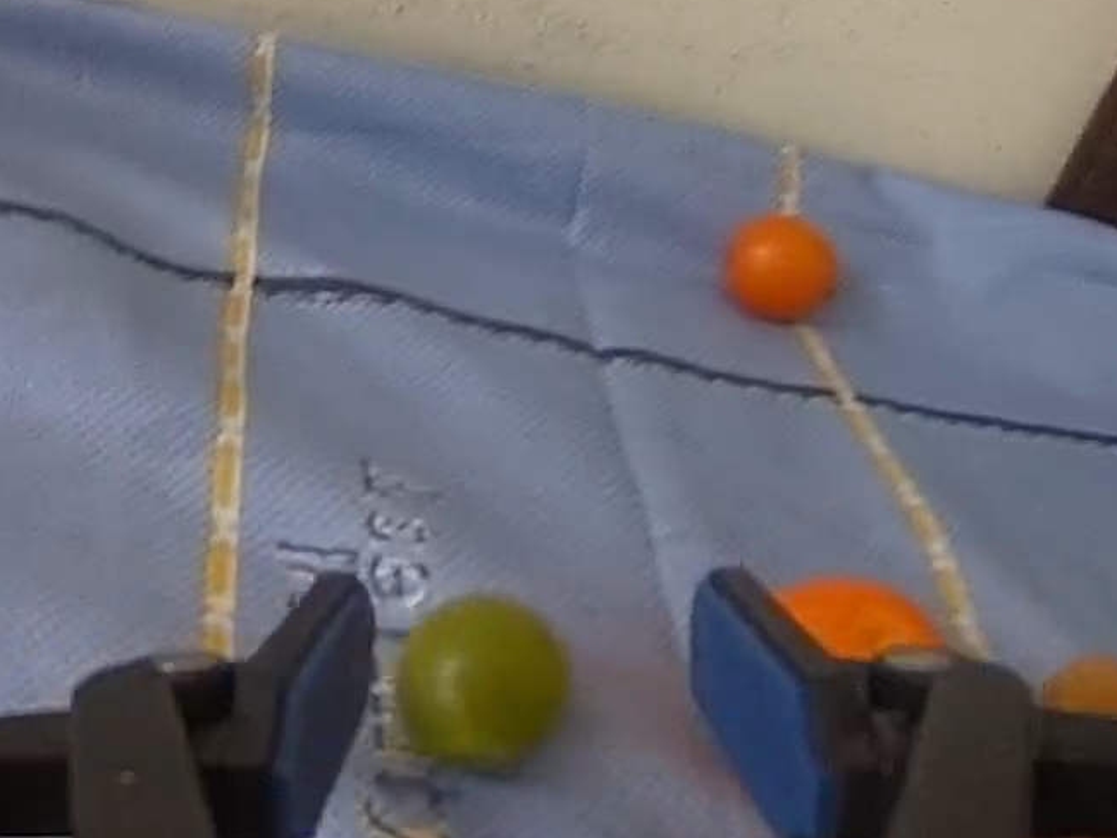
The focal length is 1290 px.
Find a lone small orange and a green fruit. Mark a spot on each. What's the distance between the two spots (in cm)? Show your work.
Lone small orange: at (778, 267), depth ≈ 35.4 cm
Green fruit: at (482, 683), depth ≈ 18.9 cm
Difference across the image ≈ 10.0 cm
Depth difference = 35.4 − 18.9 = 16.5 cm
Straight-line distance = √(difference across the image² + depth difference²) = √(10.0² + 16.5²) = 19.3 cm
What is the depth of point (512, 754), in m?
0.191
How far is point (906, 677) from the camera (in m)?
0.106
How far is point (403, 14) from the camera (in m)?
0.368
